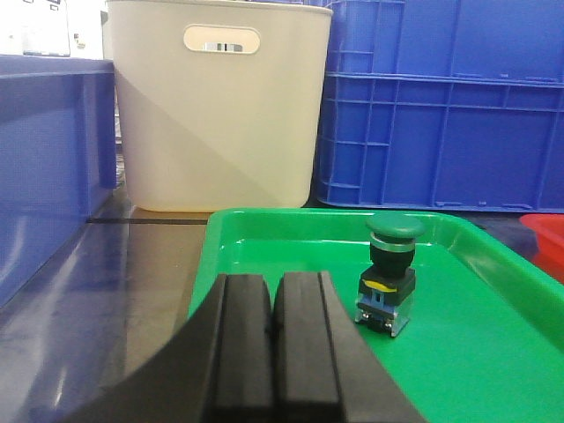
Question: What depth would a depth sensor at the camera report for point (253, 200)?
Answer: 51.4 cm

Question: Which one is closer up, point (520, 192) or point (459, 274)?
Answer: point (459, 274)

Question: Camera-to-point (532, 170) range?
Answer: 55.7 cm

